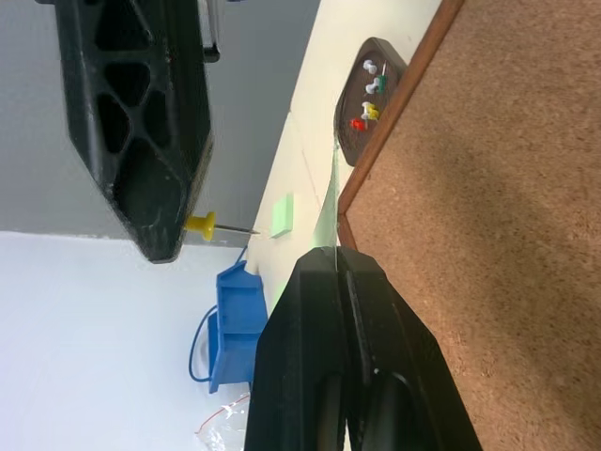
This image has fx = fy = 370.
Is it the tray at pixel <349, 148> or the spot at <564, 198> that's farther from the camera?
tray at pixel <349, 148>
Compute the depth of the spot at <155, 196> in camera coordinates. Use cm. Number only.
8.1
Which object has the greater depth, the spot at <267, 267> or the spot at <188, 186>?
spot at <267, 267>
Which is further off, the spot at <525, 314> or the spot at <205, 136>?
spot at <525, 314>
